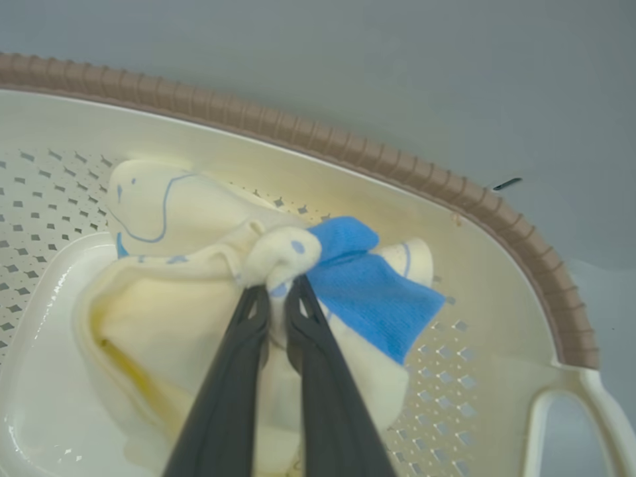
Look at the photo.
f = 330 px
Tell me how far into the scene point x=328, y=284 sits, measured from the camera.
approx. 10.6 cm
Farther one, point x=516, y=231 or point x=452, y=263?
point x=452, y=263
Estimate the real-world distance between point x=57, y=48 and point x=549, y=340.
approx. 30.1 cm
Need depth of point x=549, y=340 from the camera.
approx. 11.7 cm
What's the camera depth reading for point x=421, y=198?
approx. 12.7 cm
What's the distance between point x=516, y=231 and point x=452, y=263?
approx. 2.7 cm
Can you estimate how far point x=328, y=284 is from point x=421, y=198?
approx. 5.1 cm
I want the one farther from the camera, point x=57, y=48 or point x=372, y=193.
point x=57, y=48
